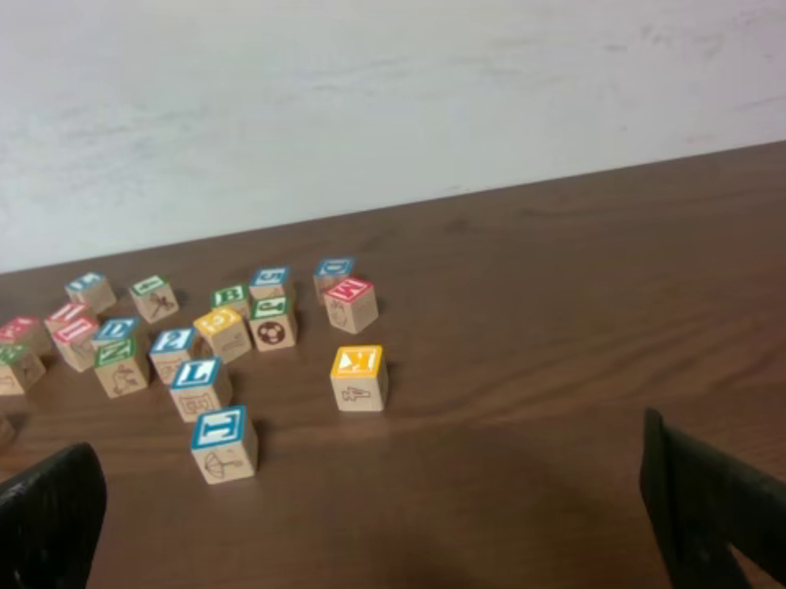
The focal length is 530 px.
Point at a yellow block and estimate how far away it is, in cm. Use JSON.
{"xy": [357, 377], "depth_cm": 33.0}
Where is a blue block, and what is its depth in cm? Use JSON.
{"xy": [221, 436], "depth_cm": 30.3}
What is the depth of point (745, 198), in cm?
49.7
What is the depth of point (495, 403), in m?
0.330
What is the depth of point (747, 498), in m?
0.069
